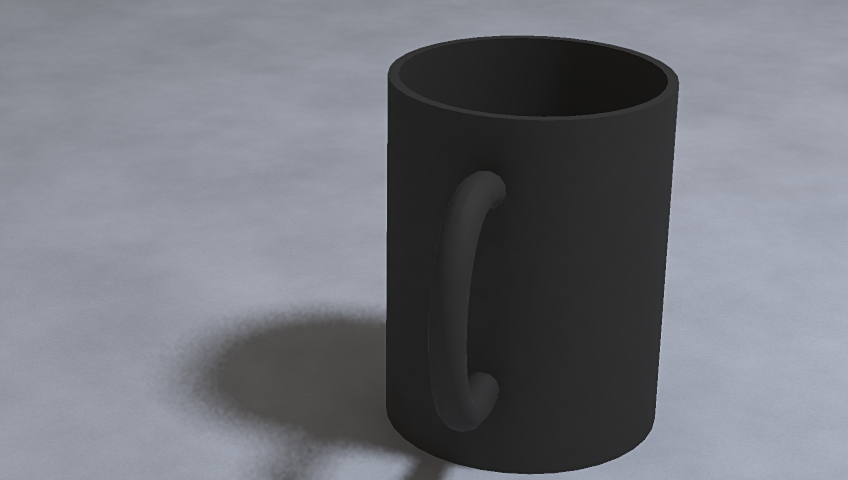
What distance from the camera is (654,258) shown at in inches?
18.91

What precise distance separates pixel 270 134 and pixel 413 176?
294mm

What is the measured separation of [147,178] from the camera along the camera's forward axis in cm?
70.1

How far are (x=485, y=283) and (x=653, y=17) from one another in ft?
1.677

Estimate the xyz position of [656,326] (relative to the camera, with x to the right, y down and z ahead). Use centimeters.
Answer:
(6.7, 2.5, 49.4)

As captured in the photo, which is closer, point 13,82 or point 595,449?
point 595,449

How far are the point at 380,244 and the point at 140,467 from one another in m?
0.178

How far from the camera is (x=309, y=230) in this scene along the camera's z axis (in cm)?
65.1

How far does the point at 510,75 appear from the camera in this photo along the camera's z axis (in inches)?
20.52

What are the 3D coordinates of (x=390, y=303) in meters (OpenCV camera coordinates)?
(-0.010, 0.018, 0.498)

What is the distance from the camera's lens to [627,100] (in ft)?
1.670

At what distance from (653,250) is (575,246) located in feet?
0.098

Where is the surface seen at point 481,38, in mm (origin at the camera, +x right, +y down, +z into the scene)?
(17, -60, 516)

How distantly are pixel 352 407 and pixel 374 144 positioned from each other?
0.241 m

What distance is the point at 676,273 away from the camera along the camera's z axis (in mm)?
618

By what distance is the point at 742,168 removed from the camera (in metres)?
0.722

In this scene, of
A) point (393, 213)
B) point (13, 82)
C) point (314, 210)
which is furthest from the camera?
point (13, 82)

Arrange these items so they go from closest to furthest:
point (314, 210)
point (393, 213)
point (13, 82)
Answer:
point (393, 213) → point (314, 210) → point (13, 82)

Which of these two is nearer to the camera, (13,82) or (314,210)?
(314,210)

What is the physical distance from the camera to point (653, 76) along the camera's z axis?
19.50 inches

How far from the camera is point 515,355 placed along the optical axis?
0.471 m

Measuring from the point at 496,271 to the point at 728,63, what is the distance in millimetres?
435

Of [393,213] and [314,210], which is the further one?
[314,210]
